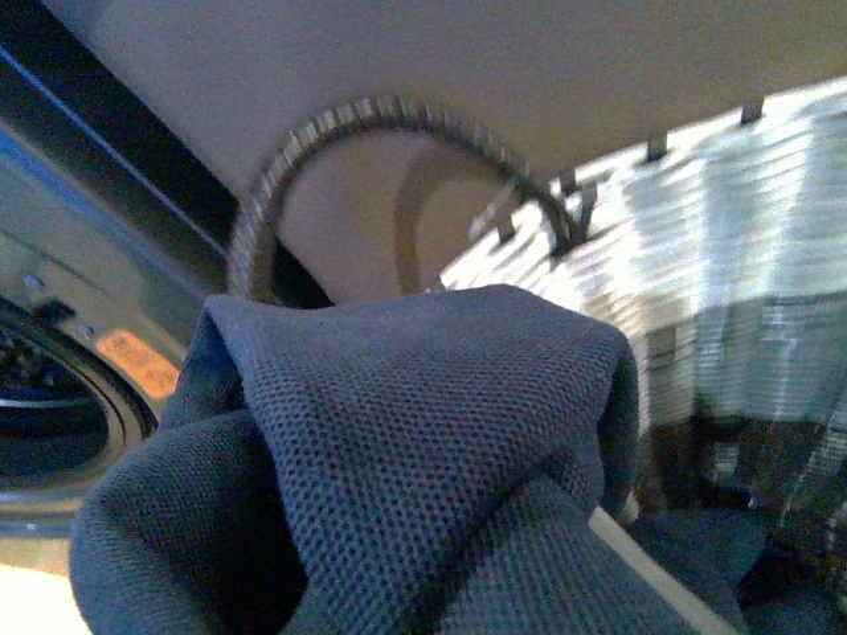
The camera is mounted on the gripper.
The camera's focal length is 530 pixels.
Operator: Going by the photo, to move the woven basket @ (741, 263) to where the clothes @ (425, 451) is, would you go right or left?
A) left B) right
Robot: A) left
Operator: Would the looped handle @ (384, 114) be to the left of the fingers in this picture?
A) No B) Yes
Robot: B) Yes
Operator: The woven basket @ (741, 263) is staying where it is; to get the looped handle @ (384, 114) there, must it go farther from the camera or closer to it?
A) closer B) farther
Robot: B) farther
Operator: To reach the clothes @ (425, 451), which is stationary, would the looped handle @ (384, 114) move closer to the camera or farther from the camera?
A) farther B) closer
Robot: B) closer
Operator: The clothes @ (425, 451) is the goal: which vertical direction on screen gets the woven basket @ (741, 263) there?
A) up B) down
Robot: B) down
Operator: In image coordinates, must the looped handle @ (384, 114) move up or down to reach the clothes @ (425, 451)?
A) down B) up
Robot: A) down
